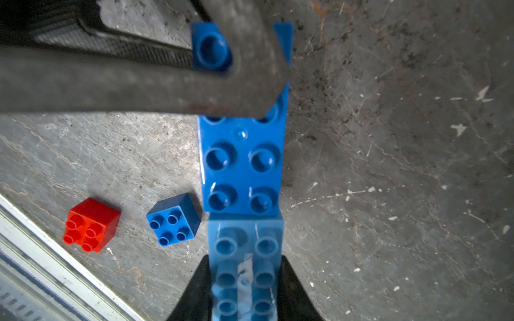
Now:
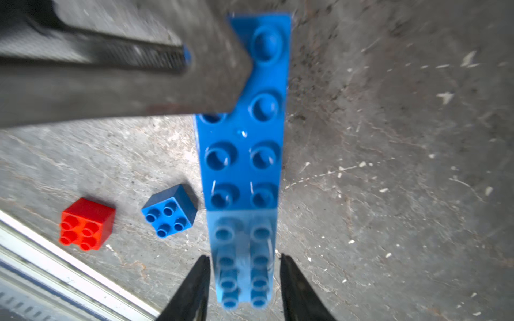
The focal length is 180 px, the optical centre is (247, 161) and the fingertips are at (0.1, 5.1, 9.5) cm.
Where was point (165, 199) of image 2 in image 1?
[170, 206]
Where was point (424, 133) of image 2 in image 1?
[436, 163]
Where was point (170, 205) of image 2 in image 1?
[175, 214]
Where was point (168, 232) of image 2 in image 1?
[170, 240]
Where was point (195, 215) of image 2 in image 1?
[198, 226]
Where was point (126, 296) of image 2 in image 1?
[119, 304]
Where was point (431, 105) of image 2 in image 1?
[444, 135]
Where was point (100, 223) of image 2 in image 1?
[104, 225]
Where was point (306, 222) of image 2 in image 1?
[311, 245]
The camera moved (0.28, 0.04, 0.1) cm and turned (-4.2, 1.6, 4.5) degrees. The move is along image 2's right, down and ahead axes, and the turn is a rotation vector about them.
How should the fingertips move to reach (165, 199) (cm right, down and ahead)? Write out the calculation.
In image 1: (170, 206)
Lens distortion: small
Corrected for the turn = (170, 206) rotated by (4.2, -1.6, -4.5) degrees = (169, 199)
Disparity in x = 169 − 165 = 4 px, too small to triangulate
Estimated depth ≈ 14.5 cm
Right of the camera ≈ -6.6 cm
Down from the camera ≈ 2.9 cm
From the fingertips = (right, down, depth) − fingertips = (-6.6, 2.9, 14.5) − (0.1, 5.1, 9.5) = (-6.7, -2.2, 5.0) cm
Between the fingers? no
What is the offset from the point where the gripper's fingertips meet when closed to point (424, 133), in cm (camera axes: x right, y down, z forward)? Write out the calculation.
In image 1: (436, 163)
Lens distortion: small
Corrected for the turn = (436, 163) rotated by (4.2, -1.6, -4.5) degrees = (426, 136)
Disparity in y = 136 − 133 = 3 px, too small to triangulate
Estimated depth ≈ 14.9 cm
Right of the camera ≈ 14.7 cm
Down from the camera ≈ -2.1 cm
From the fingertips = (right, down, depth) − fingertips = (14.7, -2.1, 14.9) − (0.1, 5.1, 9.5) = (14.6, -7.2, 5.4) cm
Between the fingers? no
